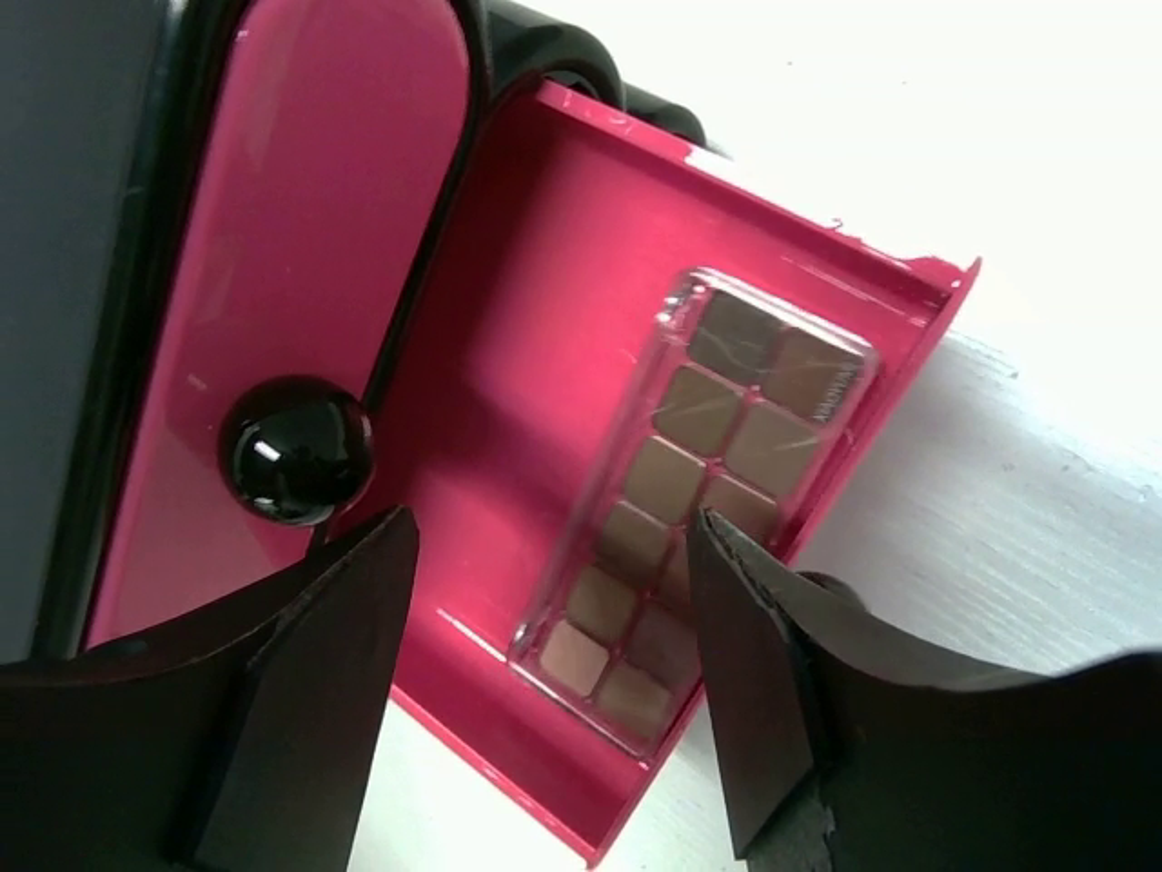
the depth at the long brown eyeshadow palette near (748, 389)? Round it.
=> About 17 cm from the camera.
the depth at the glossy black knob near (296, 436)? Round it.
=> About 14 cm from the camera.
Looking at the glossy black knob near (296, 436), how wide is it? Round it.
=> Probably around 3 cm.
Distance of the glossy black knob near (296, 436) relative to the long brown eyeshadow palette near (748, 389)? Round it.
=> That's roughly 10 cm.
